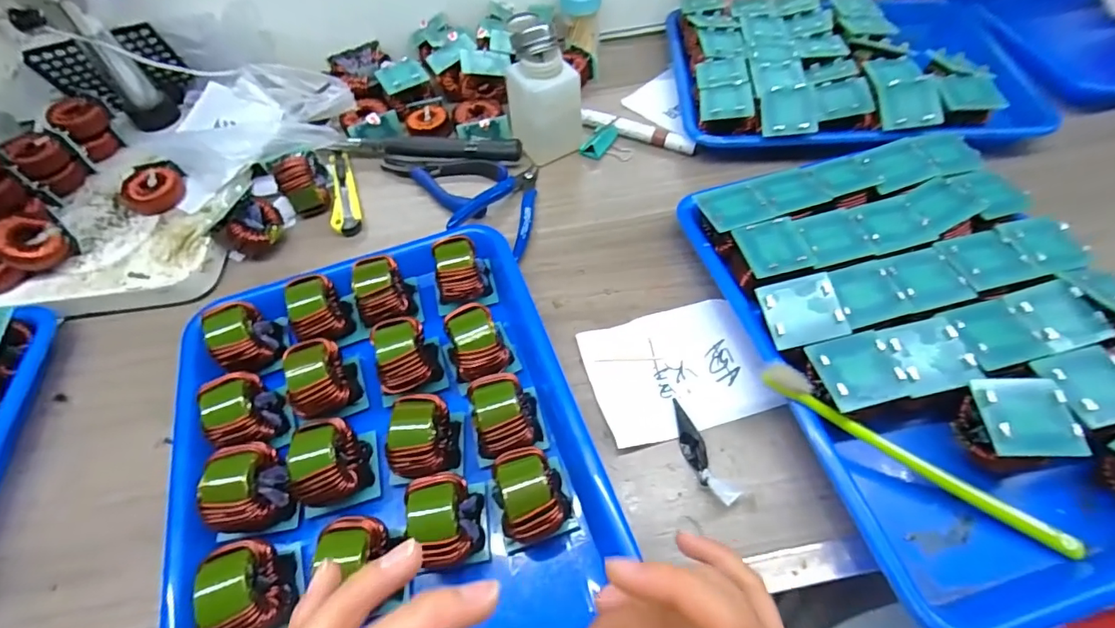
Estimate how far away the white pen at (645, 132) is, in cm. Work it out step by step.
Opposite edges: (581, 114), (695, 147)
True span parallel to the image plane ≈ 11.8 cm
Apparent span = √((695 − 581)² + (147 − 114)²) = 119 px
Focal length ≈ 500 px
Depth = focal length × true span / apparent span = 500 × 11.8 / 119 = 49.6 cm
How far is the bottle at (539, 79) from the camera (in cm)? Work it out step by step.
Opposite edges: (531, 13), (542, 165)
True span parallel to the image plane ≈ 13.8 cm
Apparent span = √((542 − 531)² + (165 − 13)²) = 152 px
Depth = focal length × true span / apparent span = 500 × 13.8 / 152 = 45.4 cm
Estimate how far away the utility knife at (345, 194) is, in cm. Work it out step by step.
Opposite edges: (344, 151), (347, 236)
True span parallel to the image plane ≈ 8.1 cm
Apparent span = √((347 − 344)² + (236 − 151)²) = 85 px
Depth = focal length × true span / apparent span = 500 × 8.1 / 85 = 47.6 cm
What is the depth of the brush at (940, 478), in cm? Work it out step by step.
Opposite edges: (764, 369), (1083, 558)
True span parallel to the image plane ≈ 21.8 cm
Apparent span = √((1083 − 764)² + (558 − 369)²) = 371 px
Depth = focal length × true span / apparent span = 500 × 21.8 / 371 = 29.4 cm
